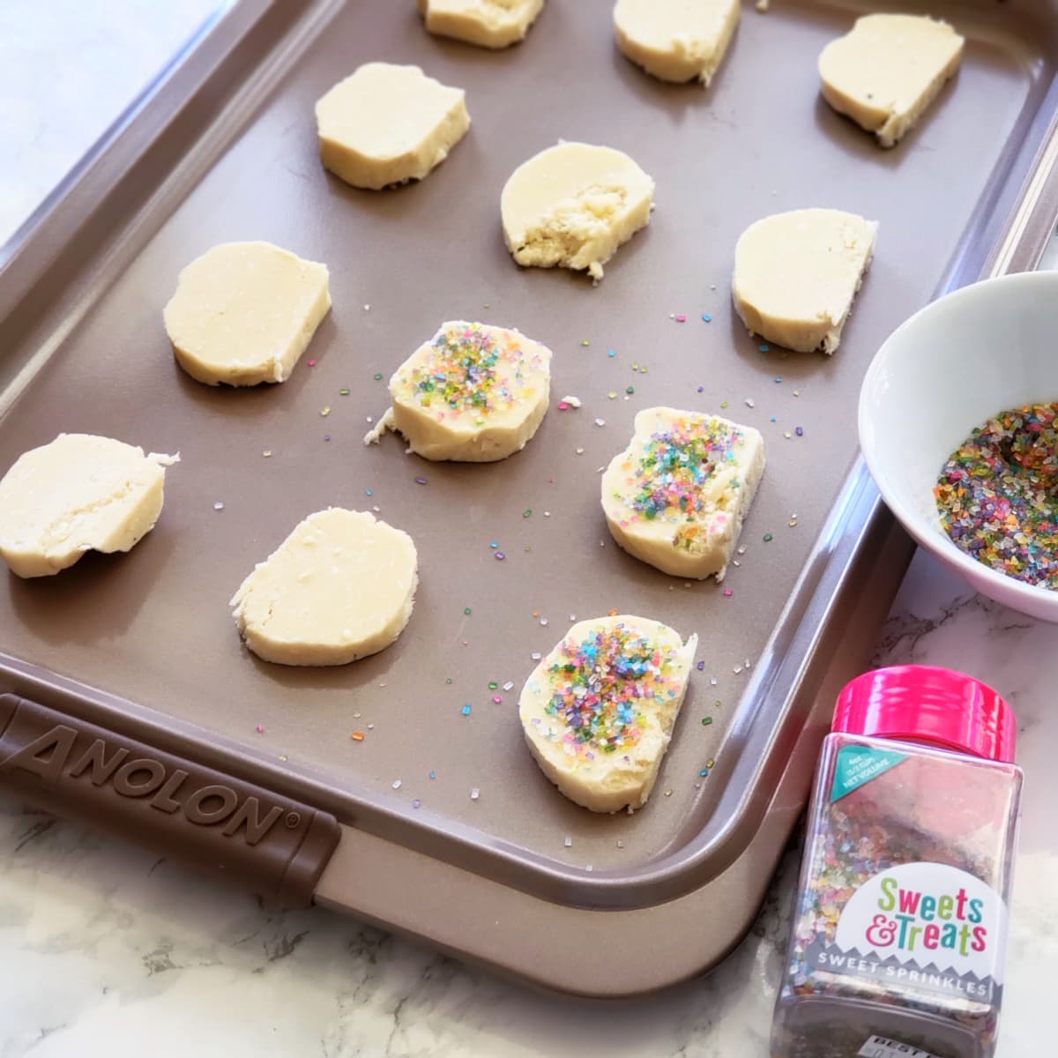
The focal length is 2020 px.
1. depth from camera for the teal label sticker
0.54 meters.
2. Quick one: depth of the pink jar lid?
0.54 meters.
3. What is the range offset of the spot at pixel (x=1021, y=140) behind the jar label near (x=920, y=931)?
0.25 meters.
